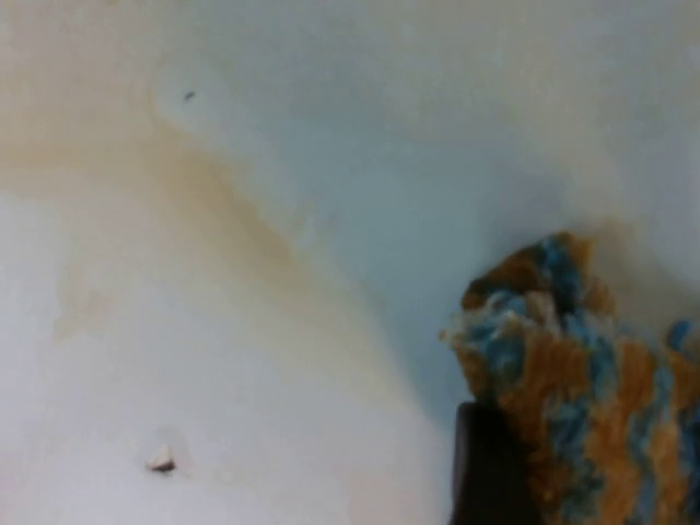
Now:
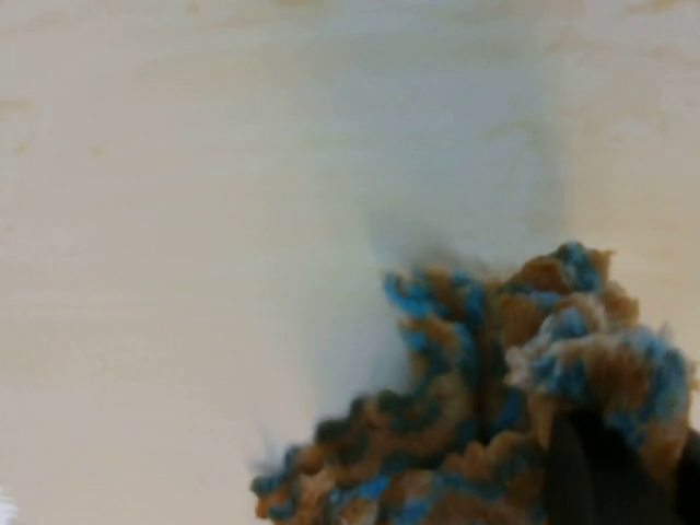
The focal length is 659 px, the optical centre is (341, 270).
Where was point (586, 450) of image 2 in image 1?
on the gripper
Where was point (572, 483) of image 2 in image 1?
on the gripper
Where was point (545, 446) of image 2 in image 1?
on the gripper
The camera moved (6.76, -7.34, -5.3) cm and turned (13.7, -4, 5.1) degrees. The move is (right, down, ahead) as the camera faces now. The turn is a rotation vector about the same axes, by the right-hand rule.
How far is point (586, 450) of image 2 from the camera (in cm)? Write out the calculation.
Same point in image 1: it moves with the camera, so can't triangulate
Estimated depth ~ 9.5 cm
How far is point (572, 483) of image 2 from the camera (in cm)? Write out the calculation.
Same point in image 1: it moves with the camera, so can't triangulate
Estimated depth ~ 9.7 cm
